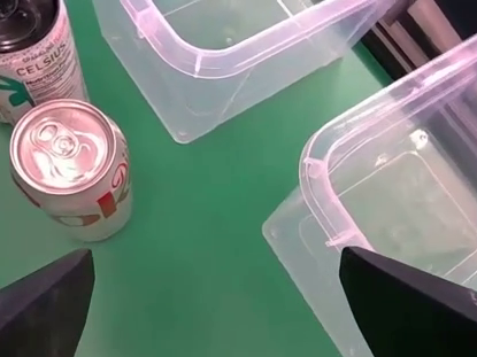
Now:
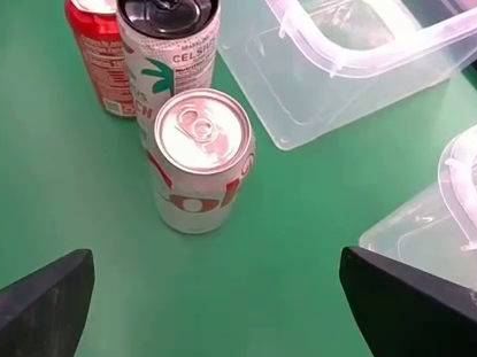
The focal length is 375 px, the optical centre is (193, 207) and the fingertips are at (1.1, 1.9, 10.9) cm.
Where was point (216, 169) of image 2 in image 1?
[82, 186]
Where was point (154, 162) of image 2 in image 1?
[19, 183]
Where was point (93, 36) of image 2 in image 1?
out of view
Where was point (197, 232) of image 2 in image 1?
[96, 240]
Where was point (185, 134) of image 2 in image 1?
[46, 152]
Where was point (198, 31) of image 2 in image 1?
[39, 40]
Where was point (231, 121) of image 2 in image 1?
[95, 131]
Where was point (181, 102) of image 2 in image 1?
[37, 117]
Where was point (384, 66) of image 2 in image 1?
[245, 62]
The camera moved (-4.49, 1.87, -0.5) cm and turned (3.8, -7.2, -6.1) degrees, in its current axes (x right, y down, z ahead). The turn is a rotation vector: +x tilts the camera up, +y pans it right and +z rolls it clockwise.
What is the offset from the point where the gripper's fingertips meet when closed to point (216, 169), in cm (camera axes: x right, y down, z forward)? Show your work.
In image 1: (82, 186)
Lens distortion: small
Corrected for the turn = (82, 186) rotated by (-3.8, 7.2, 6.1) degrees = (133, 202)
Parallax in x = 133 - 216 = -83 px
Pixels from centre = 133 - 193 = -60 px
Depth = (focal length · move right - pixels from centre · move ahead) / parallax = (375 · (-4.49) - (-60) · (-0.5)) / (-83) = (-1683.75 - 30) / (-83) = -1713.75 / (-83) = 20.6 cm
Right of the camera = (x - centre x) · depth / focal length = (216 - 193) · 20.6 / 375 = 1.3 cm
Down from the camera = (y - centre y) · depth / focal length = (169 - 207) · 20.6 / 375 = -2.1 cm
Offset = (right, down, depth) - fingertips = (1.3, -2.1, 20.6) - (1.1, 1.9, 10.9) = (0.2, -4.0, 9.7) cm
Between the fingers? no
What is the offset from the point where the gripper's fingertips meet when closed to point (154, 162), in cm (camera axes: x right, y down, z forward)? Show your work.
In image 1: (19, 183)
Lens distortion: small
Corrected for the turn = (19, 183) rotated by (-3.8, 7.2, 6.1) degrees = (76, 193)
Parallax in x = 76 - 154 = -78 px
Pixels from centre = 76 - 193 = -117 px
Depth = (focal length · move right - pixels from centre · move ahead) / parallax = (375 · (-4.49) - (-117) · (-0.5)) / (-78) = (-1683.75 - 58.5) / (-78) = -1742.25 / (-78) = 22.3 cm
Right of the camera = (x - centre x) · depth / focal length = (154 - 193) · 22.3 / 375 = -2.3 cm
Down from the camera = (y - centre y) · depth / focal length = (162 - 207) · 22.3 / 375 = -2.7 cm
Offset = (right, down, depth) - fingertips = (-2.3, -2.7, 22.3) - (1.1, 1.9, 10.9) = (-3.4, -4.6, 11.4) cm
Between the fingers? no
